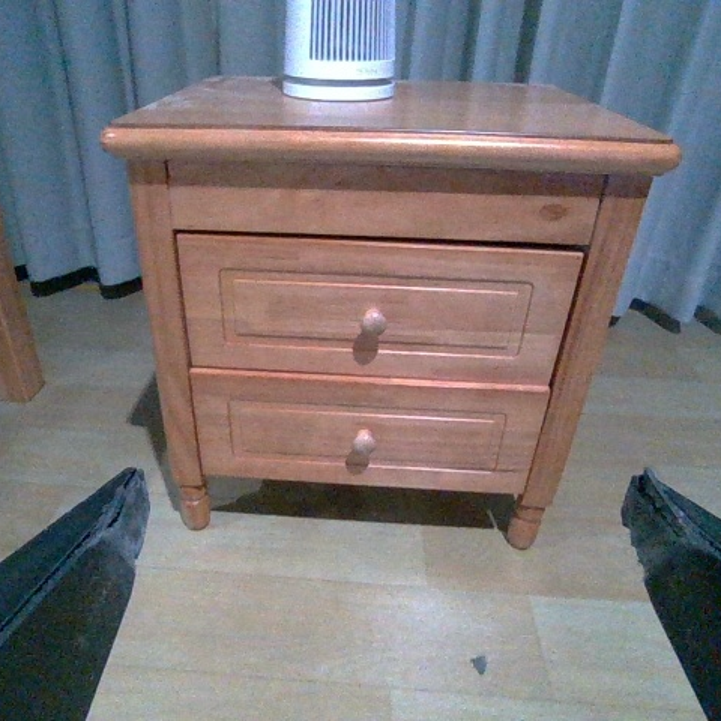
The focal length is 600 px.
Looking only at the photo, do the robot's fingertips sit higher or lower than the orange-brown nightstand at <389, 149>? lower
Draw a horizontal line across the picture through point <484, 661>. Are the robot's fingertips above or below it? above
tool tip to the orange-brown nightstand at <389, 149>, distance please approx 41.6 centimetres
